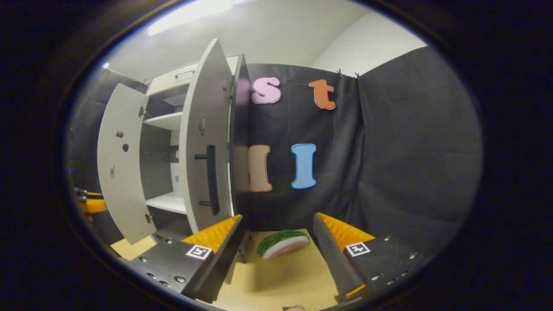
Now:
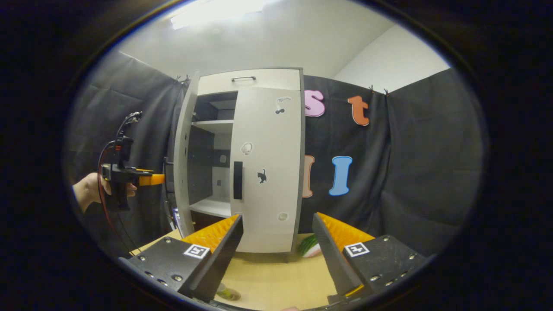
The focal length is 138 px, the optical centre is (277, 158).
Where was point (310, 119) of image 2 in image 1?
[263, 106]
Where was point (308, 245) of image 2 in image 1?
[266, 245]
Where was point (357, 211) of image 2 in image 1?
[330, 207]
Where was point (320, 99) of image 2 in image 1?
[276, 85]
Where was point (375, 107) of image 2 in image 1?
[343, 91]
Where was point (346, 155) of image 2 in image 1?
[308, 143]
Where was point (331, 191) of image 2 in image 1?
[294, 184]
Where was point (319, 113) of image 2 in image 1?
[274, 100]
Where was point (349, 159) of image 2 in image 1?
[312, 146]
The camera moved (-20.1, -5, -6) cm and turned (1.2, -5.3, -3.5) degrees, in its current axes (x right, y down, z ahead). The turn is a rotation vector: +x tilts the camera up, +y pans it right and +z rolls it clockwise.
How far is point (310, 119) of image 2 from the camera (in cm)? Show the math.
In image 1: (263, 106)
Lens distortion: too large to triangulate
Depth by eye ≈ 86.2 cm
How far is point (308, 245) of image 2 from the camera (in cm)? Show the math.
In image 1: (266, 245)
Lens distortion: too large to triangulate
Depth by eye ≈ 61.1 cm
